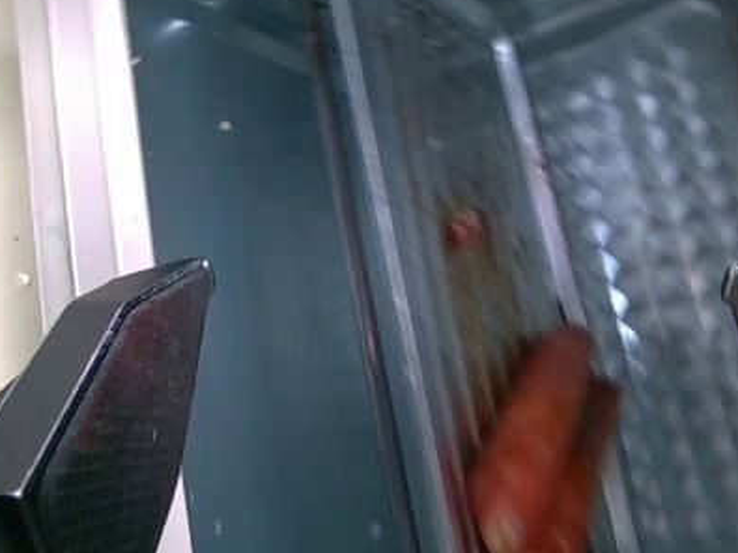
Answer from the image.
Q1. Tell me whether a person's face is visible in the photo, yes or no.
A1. No, there's no face

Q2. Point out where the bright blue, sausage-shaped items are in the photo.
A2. The sausage-shaped items are reddish-orange, not bright blue, and they are at the lower right of centre.

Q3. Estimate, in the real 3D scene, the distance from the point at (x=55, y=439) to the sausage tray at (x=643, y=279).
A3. It's about 33.5 centimetres.

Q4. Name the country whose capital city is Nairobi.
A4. Kenya

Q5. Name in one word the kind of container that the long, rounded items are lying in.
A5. Tray

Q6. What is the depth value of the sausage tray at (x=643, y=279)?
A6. 35.6 centimetres, roughly.

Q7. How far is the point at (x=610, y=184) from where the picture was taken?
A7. It's roughly 36.4 centimetres from the lens.

